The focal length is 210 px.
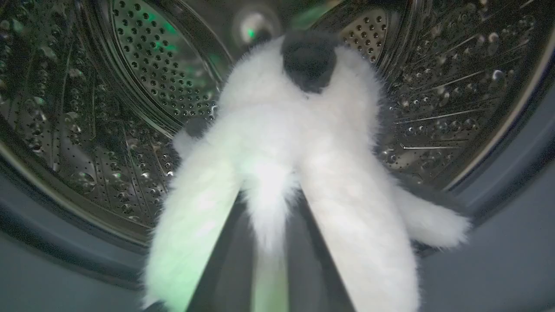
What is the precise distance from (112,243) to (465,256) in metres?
0.239

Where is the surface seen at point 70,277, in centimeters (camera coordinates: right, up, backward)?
(-11.9, -7.3, -11.6)

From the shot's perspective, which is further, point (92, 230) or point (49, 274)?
point (92, 230)

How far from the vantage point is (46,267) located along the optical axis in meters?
0.108

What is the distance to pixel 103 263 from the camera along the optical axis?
5.37 inches

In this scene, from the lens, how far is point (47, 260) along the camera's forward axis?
11.0 cm

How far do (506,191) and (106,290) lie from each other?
0.842 feet

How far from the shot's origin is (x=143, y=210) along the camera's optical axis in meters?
0.184

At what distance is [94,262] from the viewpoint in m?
0.132

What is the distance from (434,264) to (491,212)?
50 millimetres

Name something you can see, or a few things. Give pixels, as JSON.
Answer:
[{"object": "plush toy", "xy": [285, 130]}, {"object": "washing machine", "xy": [142, 65]}]

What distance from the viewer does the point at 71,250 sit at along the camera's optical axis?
12.5 cm

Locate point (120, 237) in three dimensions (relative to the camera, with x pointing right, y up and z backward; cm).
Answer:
(-11.6, -6.4, -15.5)

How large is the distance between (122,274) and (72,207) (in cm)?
5.6

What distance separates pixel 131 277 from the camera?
14.4cm

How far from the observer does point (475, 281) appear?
0.117 m
